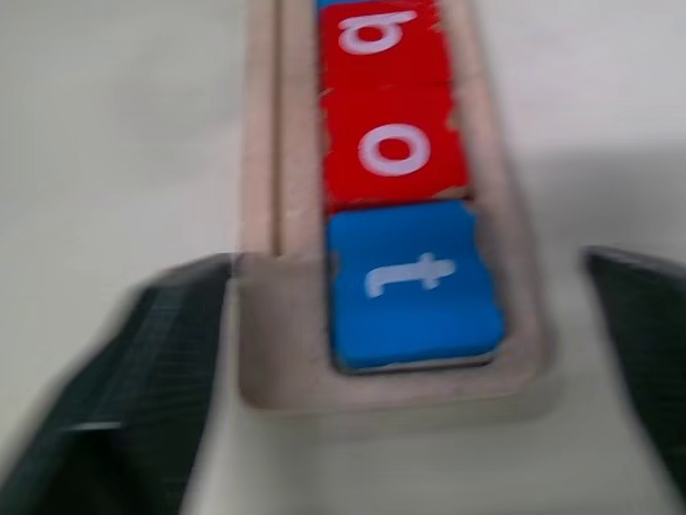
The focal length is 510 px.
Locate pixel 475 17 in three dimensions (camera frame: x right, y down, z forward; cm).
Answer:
(3.6, -6.6, 13.6)

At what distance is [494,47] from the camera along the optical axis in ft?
0.43

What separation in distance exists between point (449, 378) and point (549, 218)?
0.04 metres

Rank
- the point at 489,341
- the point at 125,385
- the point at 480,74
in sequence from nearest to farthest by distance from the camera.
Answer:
the point at 125,385
the point at 489,341
the point at 480,74

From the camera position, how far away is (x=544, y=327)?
0.10 metres

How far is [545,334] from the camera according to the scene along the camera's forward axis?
100mm

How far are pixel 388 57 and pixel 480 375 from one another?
0.08 metres

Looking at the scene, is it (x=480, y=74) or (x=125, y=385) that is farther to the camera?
(x=480, y=74)

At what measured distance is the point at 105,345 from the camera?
0.07 metres

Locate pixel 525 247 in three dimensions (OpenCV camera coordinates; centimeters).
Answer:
(3.9, -0.2, 10.6)

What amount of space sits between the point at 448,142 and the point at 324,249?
0.118ft

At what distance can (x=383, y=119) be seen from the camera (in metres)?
0.11

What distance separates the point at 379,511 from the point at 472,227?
5.5 cm

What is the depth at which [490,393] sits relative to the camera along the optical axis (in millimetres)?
94

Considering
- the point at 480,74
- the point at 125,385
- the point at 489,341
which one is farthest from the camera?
the point at 480,74

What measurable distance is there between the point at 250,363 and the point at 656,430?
0.07m

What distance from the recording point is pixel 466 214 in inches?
4.02

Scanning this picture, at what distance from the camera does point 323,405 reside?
9.5 centimetres

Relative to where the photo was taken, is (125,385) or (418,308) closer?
(125,385)

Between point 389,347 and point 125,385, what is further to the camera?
point 389,347

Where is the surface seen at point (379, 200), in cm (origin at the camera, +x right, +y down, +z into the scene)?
(0.8, -1.2, 10.5)

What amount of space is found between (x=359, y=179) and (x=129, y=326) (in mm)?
56

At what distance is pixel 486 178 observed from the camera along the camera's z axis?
11.3 cm
